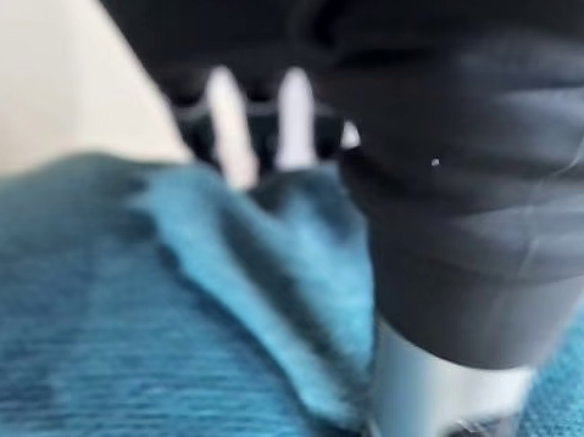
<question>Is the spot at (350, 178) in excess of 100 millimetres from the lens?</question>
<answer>no</answer>
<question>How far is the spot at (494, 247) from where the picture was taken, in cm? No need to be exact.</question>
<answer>6 centimetres</answer>
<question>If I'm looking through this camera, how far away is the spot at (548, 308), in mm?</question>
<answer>72 millimetres</answer>
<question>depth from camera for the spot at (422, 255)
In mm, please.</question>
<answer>72 millimetres</answer>
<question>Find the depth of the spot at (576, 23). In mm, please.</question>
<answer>48 millimetres</answer>
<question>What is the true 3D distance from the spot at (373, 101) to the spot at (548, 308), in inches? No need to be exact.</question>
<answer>2 inches</answer>
